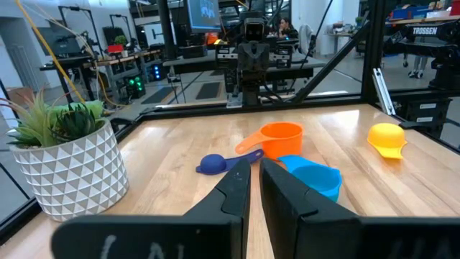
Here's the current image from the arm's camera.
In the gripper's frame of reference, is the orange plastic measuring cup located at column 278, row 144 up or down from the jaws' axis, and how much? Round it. 11 centimetres down
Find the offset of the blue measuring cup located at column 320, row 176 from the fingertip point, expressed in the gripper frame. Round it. 12 centimetres right; 13 centimetres down; 21 centimetres forward
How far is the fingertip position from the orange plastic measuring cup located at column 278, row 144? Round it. 33 centimetres
